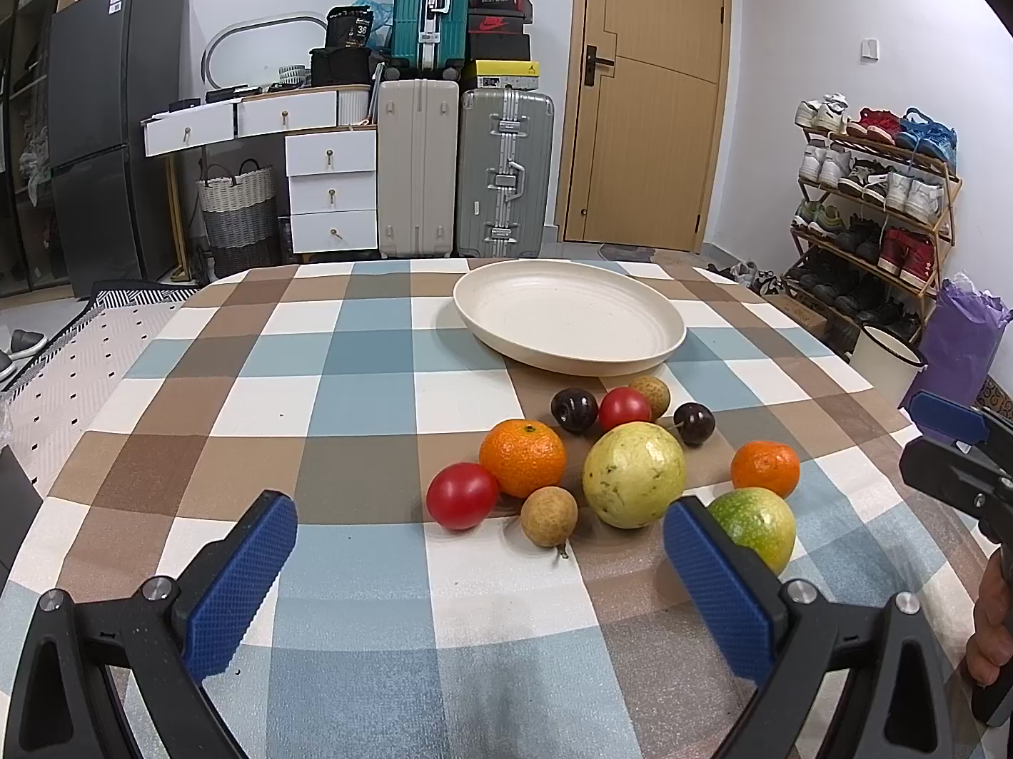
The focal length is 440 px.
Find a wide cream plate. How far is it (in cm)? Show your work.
Pixel: (575, 319)
Opposite edges: (454, 298), (684, 337)
Size in the image = √((684 − 454)² + (337 − 298)²) = 233 px
True size ≈ 21.9 cm
Depth = focal length × true size ÷ size in the image = 440 × 21.9 ÷ 233 = 41.4 cm
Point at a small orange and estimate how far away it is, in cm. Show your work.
Pixel: (524, 454)
Opposite edges: (496, 478), (554, 432)
Size in the image = √((554 − 496)² + (478 − 432)²) = 74 px
True size ≈ 4.0 cm
Depth = focal length × true size ÷ size in the image = 440 × 4.0 ÷ 74 = 23.8 cm
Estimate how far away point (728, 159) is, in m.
2.591
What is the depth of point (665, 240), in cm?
287.3
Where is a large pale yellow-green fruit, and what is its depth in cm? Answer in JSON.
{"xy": [634, 470], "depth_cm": 20.0}
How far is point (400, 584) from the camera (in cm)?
19.0
